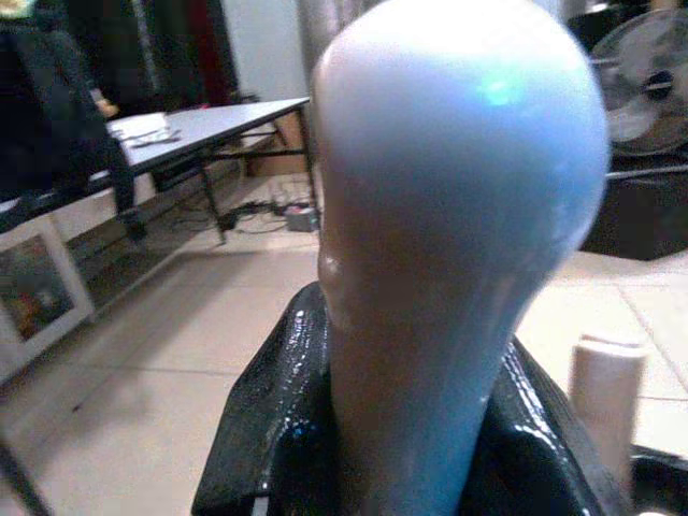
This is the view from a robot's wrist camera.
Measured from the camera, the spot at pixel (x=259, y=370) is 6.5 centimeters away.
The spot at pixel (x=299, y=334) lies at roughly 6.6 centimeters from the camera.
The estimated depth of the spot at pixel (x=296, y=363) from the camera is 6.1 centimeters.
